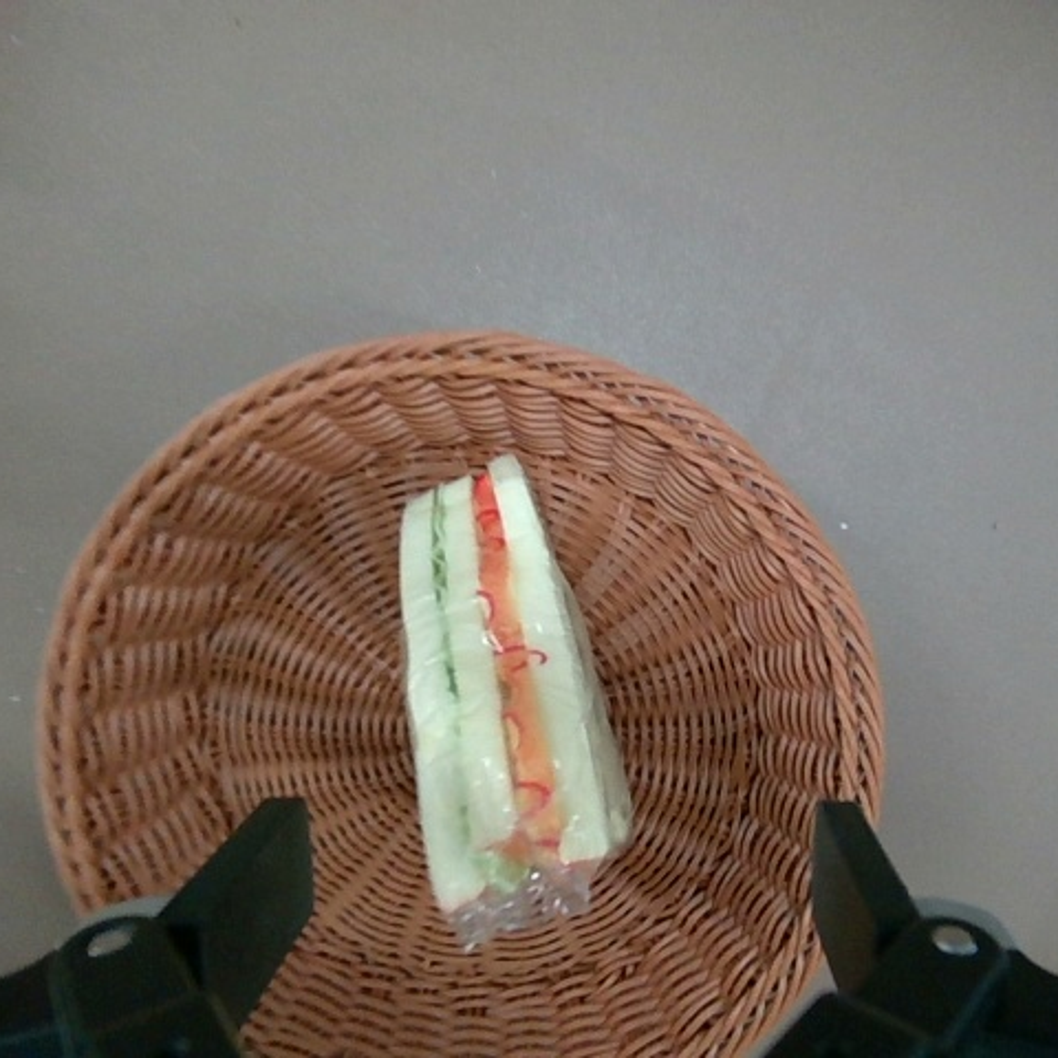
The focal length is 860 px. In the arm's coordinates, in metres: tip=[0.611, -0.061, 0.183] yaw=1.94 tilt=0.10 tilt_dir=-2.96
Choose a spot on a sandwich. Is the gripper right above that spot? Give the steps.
Sandwich: at (497, 686)
Spot straight below the gripper: (583, 704)
Error right in the image ≈ -0.025 m
Error up in the image ≈ 0.005 m
Image right, in the arm's axes = (cos(yaw), sin(yaw)) = (cos(1.94), sin(1.94)) = (-0.361, 0.933)
Image up, in the arm's axes = (-sin(yaw), cos(yaw)) = (-0.933, -0.361)
Move = error right · image right + error up · image up = -0.025 · (-0.361, 0.933) + 0.005 · (-0.933, -0.361) = (0.004, -0.025) m
Goal = tip + move = (0.611, -0.061) + (0.004, -0.025) = (0.615, -0.086) m
Distance to move = √(0.004² + (-0.025)²) = 0.025 m
Lined up (within 0.02 m)? 0.025 ≥ 0.02, so no
